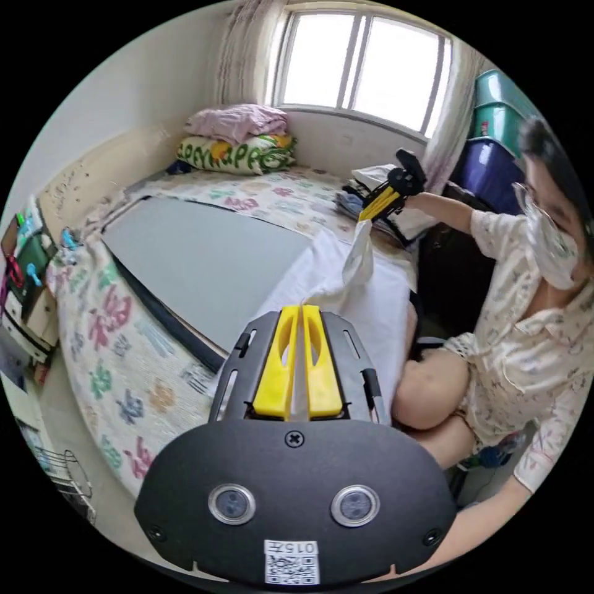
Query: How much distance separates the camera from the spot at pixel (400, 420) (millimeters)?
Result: 462 millimeters
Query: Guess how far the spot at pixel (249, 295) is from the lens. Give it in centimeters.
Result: 65.4 centimeters
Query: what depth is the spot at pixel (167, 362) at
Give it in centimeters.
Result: 48.6 centimeters
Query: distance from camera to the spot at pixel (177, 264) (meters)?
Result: 0.706 meters
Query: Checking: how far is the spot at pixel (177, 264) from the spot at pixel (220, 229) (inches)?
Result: 12.7 inches
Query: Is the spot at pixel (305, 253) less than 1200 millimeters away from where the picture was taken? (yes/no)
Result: Yes
